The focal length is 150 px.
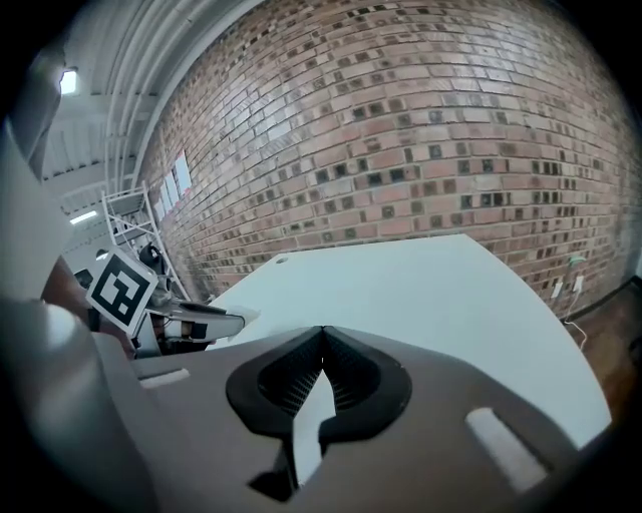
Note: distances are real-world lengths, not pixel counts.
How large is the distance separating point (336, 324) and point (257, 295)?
0.865 ft

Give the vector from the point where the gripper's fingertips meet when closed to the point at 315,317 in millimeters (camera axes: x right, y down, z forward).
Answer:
(-7, 68, 165)

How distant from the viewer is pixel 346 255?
1.676 ft

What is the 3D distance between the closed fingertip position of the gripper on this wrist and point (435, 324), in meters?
0.193

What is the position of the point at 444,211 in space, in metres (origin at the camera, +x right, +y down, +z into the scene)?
(0.421, -0.143, 0.430)

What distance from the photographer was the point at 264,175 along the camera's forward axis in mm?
616

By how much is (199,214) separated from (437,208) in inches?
54.62

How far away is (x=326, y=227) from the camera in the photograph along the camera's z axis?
614mm

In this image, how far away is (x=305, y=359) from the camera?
82 millimetres

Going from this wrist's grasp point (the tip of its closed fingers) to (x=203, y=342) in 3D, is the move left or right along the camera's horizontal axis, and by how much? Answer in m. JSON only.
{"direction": "left", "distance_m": 0.142}

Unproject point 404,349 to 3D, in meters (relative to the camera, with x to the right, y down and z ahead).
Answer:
(0.045, 0.053, 0.069)

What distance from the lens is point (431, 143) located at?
1.189 feet

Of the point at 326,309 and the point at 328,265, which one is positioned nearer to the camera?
the point at 326,309

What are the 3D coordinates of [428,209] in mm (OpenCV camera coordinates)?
(366, -150, 449)

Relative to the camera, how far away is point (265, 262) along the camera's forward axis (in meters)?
0.820

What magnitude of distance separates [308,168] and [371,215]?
30.3 cm

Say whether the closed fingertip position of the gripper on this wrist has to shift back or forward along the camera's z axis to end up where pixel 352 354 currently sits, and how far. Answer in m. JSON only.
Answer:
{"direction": "back", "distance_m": 0.034}

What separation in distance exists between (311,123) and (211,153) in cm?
65.2

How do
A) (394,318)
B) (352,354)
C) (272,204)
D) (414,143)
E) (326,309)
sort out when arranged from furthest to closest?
(272,204) → (414,143) → (326,309) → (394,318) → (352,354)

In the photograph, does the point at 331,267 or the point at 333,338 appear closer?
the point at 333,338

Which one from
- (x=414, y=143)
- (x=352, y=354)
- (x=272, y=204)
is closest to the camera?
(x=352, y=354)

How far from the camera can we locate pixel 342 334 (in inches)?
3.60

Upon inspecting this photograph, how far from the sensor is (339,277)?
1.286 ft

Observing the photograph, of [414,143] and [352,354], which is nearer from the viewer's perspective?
[352,354]

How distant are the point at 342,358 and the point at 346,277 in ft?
1.006

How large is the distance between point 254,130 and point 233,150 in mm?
166

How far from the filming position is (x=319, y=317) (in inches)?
10.58
